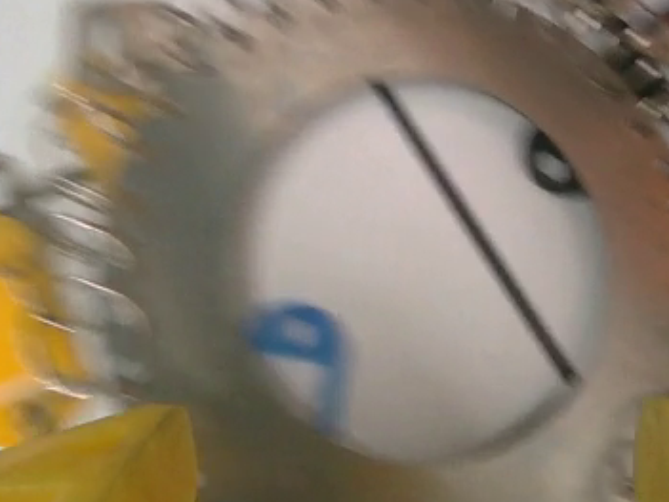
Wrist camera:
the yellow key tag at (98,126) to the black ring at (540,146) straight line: 10.4 cm
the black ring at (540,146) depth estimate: 18.8 cm
